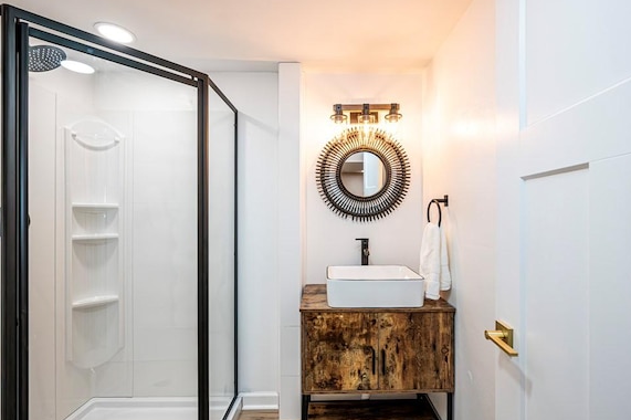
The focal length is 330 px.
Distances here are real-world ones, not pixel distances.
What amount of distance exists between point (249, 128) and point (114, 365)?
5.02 ft

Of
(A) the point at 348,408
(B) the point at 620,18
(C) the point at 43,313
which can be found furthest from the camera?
(A) the point at 348,408

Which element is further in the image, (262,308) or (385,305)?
(262,308)

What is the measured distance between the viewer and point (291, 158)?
79.5 inches

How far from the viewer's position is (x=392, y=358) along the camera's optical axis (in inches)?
61.3

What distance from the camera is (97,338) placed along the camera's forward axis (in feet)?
4.98

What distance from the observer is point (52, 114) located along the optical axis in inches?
50.3

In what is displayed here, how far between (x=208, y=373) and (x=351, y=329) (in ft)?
2.59

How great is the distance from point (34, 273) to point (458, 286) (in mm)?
1734

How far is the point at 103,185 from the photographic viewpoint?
1500 millimetres

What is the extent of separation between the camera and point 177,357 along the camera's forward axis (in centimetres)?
169

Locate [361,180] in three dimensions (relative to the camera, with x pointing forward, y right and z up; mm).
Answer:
(2153, 309, 191)

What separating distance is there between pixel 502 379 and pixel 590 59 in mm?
766

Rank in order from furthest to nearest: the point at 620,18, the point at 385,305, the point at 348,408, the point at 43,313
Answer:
1. the point at 348,408
2. the point at 385,305
3. the point at 43,313
4. the point at 620,18

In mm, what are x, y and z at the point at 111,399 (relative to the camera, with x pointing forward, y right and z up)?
(1567, -972, -904)

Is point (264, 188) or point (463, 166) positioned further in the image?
point (264, 188)

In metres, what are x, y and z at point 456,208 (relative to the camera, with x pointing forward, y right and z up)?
(1.57, 0.69, 0.01)

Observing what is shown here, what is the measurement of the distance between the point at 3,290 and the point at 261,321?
4.49ft

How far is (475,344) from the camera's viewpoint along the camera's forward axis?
1341 mm

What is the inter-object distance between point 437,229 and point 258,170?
3.97 ft

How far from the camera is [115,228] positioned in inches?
61.3

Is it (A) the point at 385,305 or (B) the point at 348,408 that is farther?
(B) the point at 348,408

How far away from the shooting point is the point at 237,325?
217 centimetres
